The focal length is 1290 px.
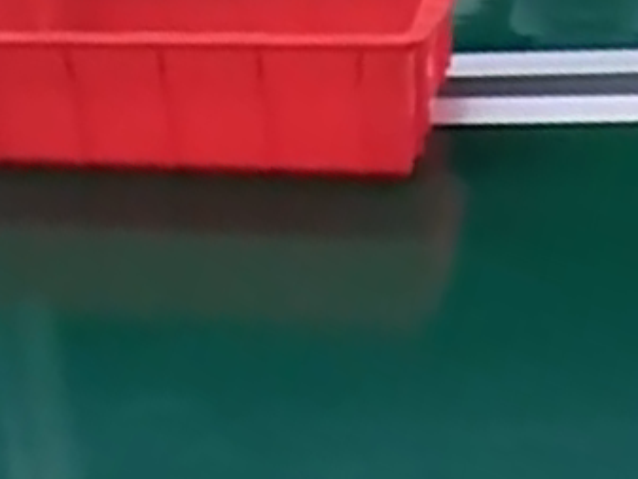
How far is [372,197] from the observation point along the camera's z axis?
3.257 feet

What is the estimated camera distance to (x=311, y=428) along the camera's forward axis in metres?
1.077

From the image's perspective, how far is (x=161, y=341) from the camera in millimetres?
997

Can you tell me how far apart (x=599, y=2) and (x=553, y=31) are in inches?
1.97

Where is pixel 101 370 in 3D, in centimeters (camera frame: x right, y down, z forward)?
(-17.2, 10.4, 101.4)

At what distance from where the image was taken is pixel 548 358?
1.196 metres

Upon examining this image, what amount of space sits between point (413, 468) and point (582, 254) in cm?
25.2

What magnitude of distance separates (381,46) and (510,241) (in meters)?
0.546

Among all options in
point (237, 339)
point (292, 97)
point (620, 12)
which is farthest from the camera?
point (620, 12)

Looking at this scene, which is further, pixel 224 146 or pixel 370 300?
pixel 370 300

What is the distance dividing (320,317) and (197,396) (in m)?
0.121

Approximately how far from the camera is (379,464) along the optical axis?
3.694ft

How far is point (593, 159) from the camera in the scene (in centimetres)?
118.2

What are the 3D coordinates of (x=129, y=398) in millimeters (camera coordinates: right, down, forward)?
(-155, 131, 1052)

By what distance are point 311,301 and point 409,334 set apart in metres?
0.117

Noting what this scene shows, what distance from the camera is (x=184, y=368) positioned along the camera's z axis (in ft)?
3.386

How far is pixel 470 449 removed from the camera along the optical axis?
1.153 metres

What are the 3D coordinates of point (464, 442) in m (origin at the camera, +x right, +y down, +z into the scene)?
(0.128, 0.179, 1.152)

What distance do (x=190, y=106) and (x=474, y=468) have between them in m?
0.599

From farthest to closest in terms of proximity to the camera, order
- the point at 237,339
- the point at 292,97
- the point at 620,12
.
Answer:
1. the point at 620,12
2. the point at 237,339
3. the point at 292,97

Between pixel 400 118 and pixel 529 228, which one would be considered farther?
pixel 529 228

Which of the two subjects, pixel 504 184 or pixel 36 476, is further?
pixel 504 184

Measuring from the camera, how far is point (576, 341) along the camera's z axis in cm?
119.6
